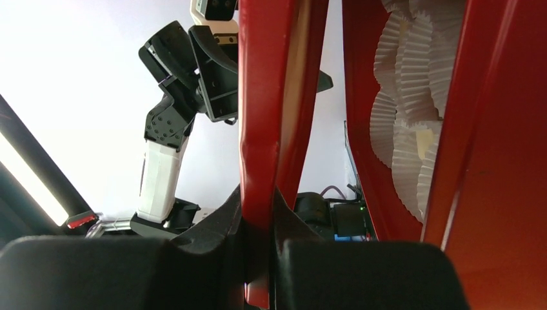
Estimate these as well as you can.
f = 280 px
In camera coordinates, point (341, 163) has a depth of 0.84 m.
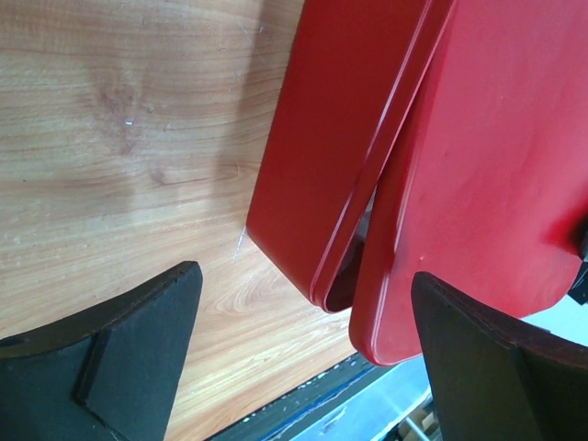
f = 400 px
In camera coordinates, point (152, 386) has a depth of 0.11 m.
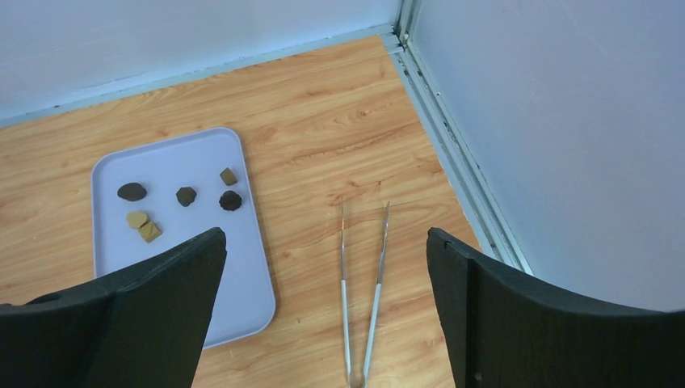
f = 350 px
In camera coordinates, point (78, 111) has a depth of 0.56 m.
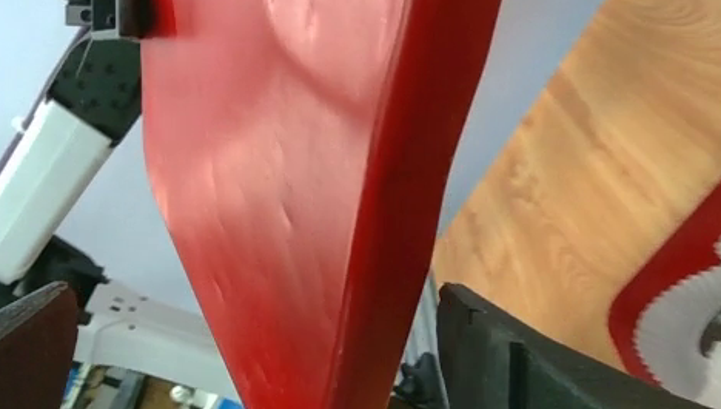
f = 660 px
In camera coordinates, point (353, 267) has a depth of 0.12 m.
